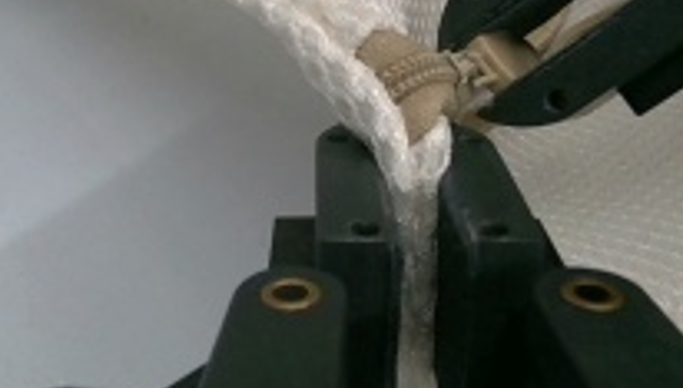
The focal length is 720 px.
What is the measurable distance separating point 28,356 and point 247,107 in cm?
6.2

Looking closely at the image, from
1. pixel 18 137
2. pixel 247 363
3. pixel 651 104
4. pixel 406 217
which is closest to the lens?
pixel 247 363

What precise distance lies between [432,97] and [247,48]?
2.81 inches

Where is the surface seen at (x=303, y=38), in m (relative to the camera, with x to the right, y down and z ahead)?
(-0.005, -0.020, 0.089)

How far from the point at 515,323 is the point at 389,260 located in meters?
0.014

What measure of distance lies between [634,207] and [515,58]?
68 mm

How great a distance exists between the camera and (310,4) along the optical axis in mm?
91

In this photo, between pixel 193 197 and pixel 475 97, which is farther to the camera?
pixel 193 197

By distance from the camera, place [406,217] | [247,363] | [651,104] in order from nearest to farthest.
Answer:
[247,363], [406,217], [651,104]

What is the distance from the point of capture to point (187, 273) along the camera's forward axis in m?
0.126

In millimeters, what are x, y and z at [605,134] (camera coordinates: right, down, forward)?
(61, -14, 167)

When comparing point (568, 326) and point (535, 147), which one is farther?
point (535, 147)

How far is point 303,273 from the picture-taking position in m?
0.070

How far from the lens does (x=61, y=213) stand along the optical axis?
0.123 metres

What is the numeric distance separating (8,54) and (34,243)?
0.128 feet

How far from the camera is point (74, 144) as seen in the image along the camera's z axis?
13.0 centimetres

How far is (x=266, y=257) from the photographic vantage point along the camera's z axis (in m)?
0.132

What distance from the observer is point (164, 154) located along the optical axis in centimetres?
13.5

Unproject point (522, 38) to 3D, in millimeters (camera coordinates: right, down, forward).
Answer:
(27, -24, 109)

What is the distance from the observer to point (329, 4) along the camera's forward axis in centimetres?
9.1

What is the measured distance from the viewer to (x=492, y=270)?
0.239ft

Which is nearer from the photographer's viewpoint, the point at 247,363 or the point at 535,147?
the point at 247,363
